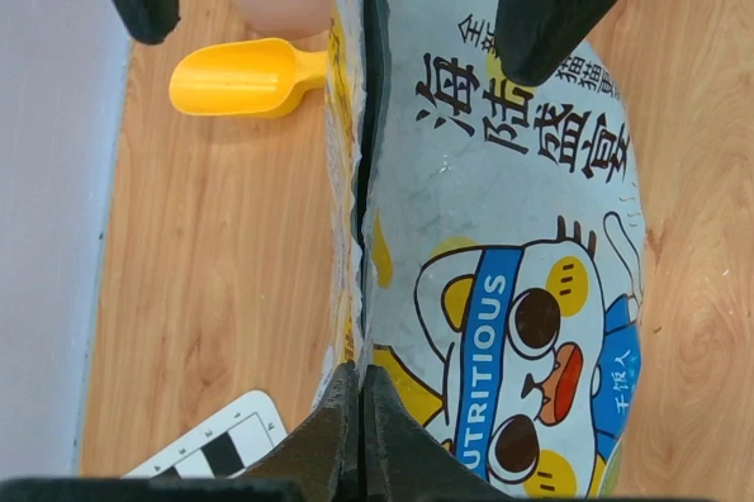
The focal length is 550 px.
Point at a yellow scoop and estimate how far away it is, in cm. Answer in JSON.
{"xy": [237, 79], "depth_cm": 43.6}
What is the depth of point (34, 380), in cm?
54.5
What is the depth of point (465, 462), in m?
0.196
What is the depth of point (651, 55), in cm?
35.8
